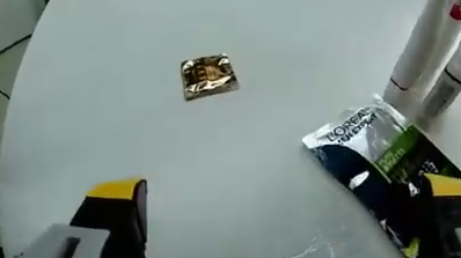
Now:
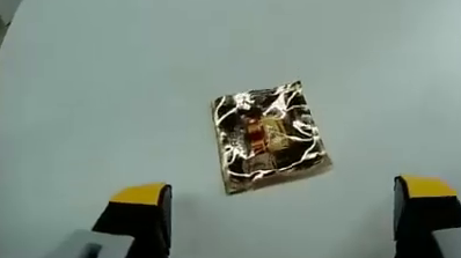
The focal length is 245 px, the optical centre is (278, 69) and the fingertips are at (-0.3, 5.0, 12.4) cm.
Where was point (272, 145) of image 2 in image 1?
[209, 78]
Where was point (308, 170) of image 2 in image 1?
[225, 86]
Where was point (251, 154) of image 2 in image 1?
[198, 83]
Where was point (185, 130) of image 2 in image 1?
[158, 87]
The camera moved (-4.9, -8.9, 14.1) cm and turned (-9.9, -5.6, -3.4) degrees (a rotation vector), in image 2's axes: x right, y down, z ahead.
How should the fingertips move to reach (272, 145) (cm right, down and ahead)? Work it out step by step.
Same point in image 1: (209, 78)
Lens distortion: small
With the camera's turn undone = (209, 78) rotated by (9.9, 5.6, 3.4) degrees = (235, 32)
Shift in y = 32 - 145 = -113 px
Pixels from centre = 32 - 69 = -37 px
Depth = (focal length × move down - pixels from centre × move ahead) / shift = (245 × (-8.9) - (-37) × 14.1) / (-113) = (-2180.5 - (-521.7)) / (-113) = -1658.8 / (-113) = 14.7 cm
Right of the camera = (x - centre x) × depth / focal length = (272 - 278) × 14.7 / 245 = -0.4 cm
Down from the camera = (y - centre y) × depth / focal length = (145 - 69) × 14.7 / 245 = 4.6 cm
From the fingertips = (right, down, depth) - fingertips = (-0.4, 4.6, 14.7) - (-0.3, 5.0, 12.4) = (-0.1, -0.4, 2.3) cm
Between the fingers? no
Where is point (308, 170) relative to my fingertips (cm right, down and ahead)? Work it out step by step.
Same point in image 1: (225, 86)
Lens distortion: small
With the camera's turn undone = (225, 86) rotated by (9.9, 5.6, 3.4) degrees = (250, 41)
Shift in y = 41 - 170 = -129 px
Pixels from centre = 41 - 69 = -28 px
Depth = (focal length × move down - pixels from centre × move ahead) / shift = (245 × (-8.9) - (-28) × 14.1) / (-129) = (-2180.5 - (-394.8)) / (-129) = -1785.7 / (-129) = 13.8 cm
Right of the camera ≈ 1.8 cm
Down from the camera ≈ 6.1 cm
From the fingertips = (right, down, depth) - fingertips = (1.8, 6.1, 13.8) - (-0.3, 5.0, 12.4) = (2.1, 1.1, 1.4) cm
Between the fingers? maybe
